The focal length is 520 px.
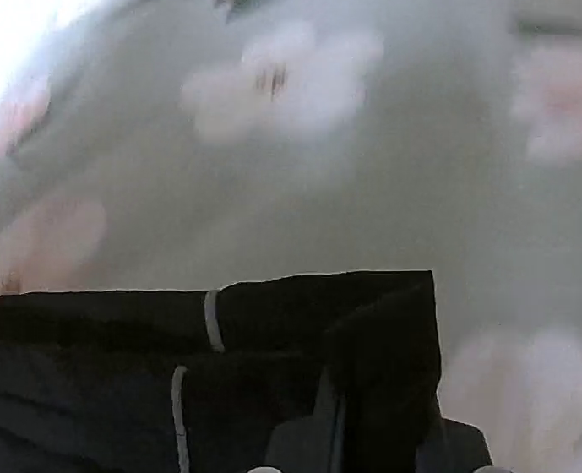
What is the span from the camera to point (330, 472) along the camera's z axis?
8.4 cm

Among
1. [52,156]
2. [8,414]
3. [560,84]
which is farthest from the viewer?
[52,156]

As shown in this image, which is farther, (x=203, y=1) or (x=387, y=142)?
(x=203, y=1)

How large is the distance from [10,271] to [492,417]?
1.215 ft

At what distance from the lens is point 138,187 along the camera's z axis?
0.402m

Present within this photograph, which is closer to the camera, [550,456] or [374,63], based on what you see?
[550,456]

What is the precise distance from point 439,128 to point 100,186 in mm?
276

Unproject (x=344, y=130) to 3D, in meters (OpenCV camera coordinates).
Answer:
(0.038, -0.078, 0.378)

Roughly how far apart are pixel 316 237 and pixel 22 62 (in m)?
0.643

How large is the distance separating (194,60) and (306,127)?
0.197 m

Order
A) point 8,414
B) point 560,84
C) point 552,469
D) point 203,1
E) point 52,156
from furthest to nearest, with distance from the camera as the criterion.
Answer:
point 203,1 > point 52,156 > point 560,84 > point 8,414 > point 552,469

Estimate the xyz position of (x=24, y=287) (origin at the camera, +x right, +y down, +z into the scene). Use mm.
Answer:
(-209, 38, 368)

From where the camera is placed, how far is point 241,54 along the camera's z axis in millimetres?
496

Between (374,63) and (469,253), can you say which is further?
(374,63)

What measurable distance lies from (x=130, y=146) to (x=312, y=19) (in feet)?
0.744

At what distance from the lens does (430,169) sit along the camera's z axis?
1.085ft

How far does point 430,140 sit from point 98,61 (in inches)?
17.61

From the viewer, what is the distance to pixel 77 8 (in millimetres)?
790

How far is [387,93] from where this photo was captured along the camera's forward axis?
0.395 meters

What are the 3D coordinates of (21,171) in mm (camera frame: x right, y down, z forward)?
(-278, -65, 480)

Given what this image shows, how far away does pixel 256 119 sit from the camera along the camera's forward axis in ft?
1.360

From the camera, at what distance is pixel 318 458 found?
0.088 meters

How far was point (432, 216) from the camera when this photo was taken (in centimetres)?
30.5
